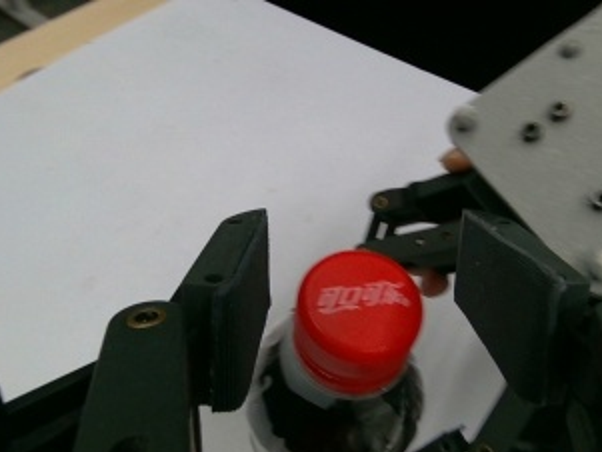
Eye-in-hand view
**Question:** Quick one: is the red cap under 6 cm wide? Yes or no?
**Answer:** yes

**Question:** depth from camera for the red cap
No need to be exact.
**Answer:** Roughly 11 cm.

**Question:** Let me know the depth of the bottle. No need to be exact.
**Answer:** Depth: 12 cm.

